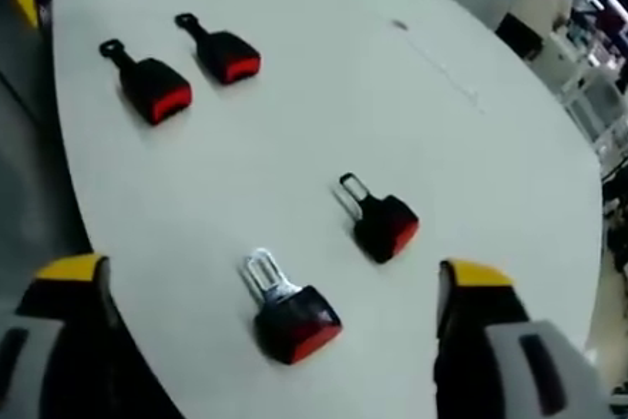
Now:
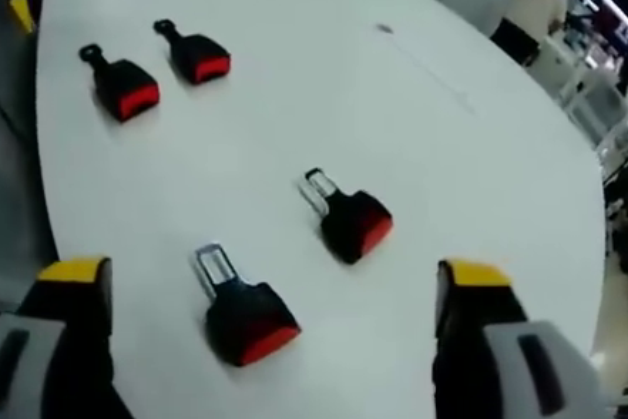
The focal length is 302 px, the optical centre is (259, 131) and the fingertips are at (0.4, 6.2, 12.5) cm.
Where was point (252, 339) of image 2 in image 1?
[300, 338]
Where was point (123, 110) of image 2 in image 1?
[155, 113]
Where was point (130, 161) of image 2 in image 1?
[165, 167]
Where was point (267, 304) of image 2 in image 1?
[313, 305]
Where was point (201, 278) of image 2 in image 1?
[249, 284]
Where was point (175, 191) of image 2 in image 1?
[215, 197]
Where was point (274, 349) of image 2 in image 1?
[319, 347]
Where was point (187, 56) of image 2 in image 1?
[214, 54]
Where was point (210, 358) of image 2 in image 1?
[259, 357]
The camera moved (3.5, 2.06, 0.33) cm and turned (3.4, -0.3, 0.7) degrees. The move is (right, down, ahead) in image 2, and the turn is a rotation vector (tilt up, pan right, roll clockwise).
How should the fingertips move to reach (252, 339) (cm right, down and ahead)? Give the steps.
In image 1: (300, 338)
Lens distortion: too large to triangulate
Estimated depth ≈ 15.1 cm
Right of the camera ≈ -0.4 cm
Down from the camera ≈ 12.5 cm
From the fingertips = (right, down, depth) - fingertips = (-0.4, 12.5, 15.1) - (0.4, 6.2, 12.5) = (-0.8, 6.3, 2.6) cm
Between the fingers? no
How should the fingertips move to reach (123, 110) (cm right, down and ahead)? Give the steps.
In image 1: (155, 113)
Lens distortion: too large to triangulate
Estimated depth ≈ 26.4 cm
Right of the camera ≈ -12.9 cm
Down from the camera ≈ -2.0 cm
From the fingertips = (right, down, depth) - fingertips = (-12.9, -2.0, 26.4) - (0.4, 6.2, 12.5) = (-13.3, -8.2, 13.9) cm
Between the fingers? no
